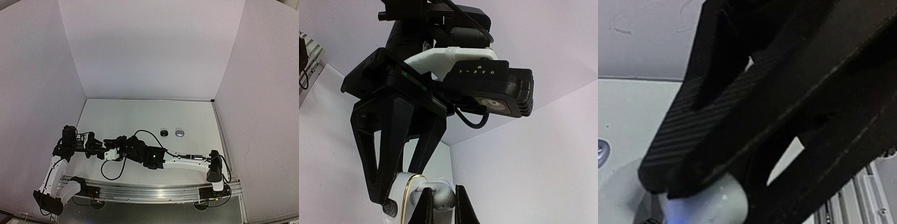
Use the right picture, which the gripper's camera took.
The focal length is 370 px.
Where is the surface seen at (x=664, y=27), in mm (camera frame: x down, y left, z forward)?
(-206, 196, 857)

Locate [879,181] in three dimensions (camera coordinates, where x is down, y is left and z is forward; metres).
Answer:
(0.110, -0.219, 0.575)

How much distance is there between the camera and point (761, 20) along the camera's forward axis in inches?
4.01

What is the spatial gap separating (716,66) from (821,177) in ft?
0.115

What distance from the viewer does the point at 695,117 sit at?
0.061 m

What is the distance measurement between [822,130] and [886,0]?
1.19 inches

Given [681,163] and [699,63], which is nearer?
[681,163]

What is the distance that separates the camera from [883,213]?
511mm

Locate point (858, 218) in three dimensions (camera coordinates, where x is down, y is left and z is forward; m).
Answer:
(0.151, -0.163, 0.503)

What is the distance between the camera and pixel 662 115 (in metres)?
0.732

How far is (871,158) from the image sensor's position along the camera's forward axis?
7.3 centimetres

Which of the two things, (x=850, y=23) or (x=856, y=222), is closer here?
(x=850, y=23)

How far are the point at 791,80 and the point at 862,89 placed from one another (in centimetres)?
2.6

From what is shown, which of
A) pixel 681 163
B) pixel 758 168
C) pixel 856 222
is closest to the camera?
pixel 681 163

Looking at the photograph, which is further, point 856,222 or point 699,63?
point 856,222

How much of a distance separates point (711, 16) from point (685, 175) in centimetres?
5.9

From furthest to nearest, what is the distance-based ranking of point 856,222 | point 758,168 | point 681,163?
point 856,222 > point 758,168 > point 681,163

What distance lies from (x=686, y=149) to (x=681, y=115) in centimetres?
1.2

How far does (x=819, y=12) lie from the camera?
65 mm

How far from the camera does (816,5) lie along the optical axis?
6.6 centimetres

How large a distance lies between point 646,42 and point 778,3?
830 millimetres

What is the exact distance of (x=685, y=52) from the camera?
88.9cm

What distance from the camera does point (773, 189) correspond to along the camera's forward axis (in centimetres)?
6.6
